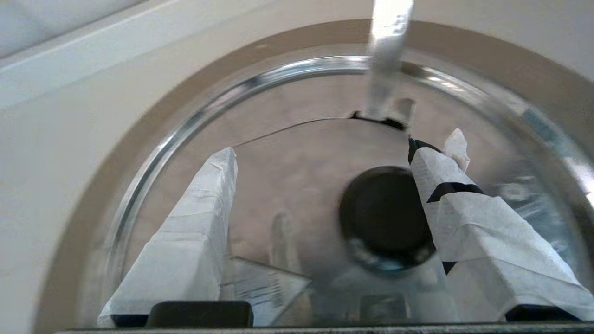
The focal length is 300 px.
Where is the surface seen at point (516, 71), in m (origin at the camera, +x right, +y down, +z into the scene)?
(0.114, -0.051, 0.155)

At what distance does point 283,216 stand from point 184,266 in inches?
3.36

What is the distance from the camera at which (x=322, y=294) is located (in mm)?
132

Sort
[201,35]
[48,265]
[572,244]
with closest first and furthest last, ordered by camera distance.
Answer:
[572,244]
[48,265]
[201,35]

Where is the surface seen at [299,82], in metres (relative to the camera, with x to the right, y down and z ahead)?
(0.001, -0.053, 0.187)

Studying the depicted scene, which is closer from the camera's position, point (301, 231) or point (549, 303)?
point (549, 303)

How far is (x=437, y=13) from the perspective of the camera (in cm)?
18.9

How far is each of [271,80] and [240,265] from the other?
113 millimetres

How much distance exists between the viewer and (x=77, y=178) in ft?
0.642

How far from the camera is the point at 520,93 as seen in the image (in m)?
0.147

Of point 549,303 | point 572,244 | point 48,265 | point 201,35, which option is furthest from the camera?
point 201,35

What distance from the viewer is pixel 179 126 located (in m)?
0.186

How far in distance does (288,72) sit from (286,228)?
0.098m

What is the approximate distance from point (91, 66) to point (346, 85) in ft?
0.646

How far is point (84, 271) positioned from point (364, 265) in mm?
148

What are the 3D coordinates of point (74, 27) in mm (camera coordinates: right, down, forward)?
(-178, -112, 236)

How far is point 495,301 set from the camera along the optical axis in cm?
6.7

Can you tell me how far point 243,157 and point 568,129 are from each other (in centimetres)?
16.1

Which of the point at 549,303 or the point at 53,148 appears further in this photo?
the point at 53,148

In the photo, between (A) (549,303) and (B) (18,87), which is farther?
(B) (18,87)

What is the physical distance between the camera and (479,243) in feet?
0.244

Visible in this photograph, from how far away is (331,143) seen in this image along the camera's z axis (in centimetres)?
16.6

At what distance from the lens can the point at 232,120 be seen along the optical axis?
0.613ft
